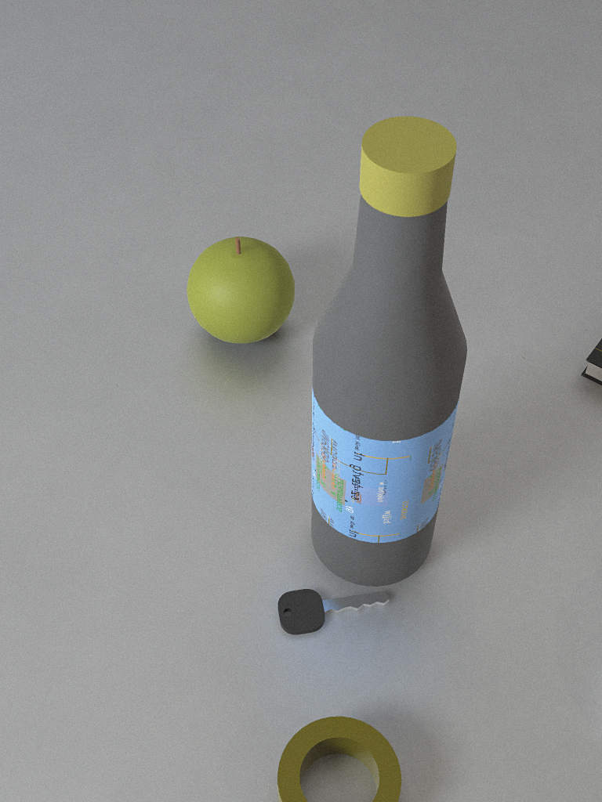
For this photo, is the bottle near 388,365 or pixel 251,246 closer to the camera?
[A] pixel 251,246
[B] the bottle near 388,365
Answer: [B] the bottle near 388,365
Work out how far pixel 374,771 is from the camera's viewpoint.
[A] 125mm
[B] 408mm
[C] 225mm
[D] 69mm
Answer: [B] 408mm
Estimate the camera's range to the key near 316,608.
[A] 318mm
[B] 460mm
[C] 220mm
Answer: [B] 460mm
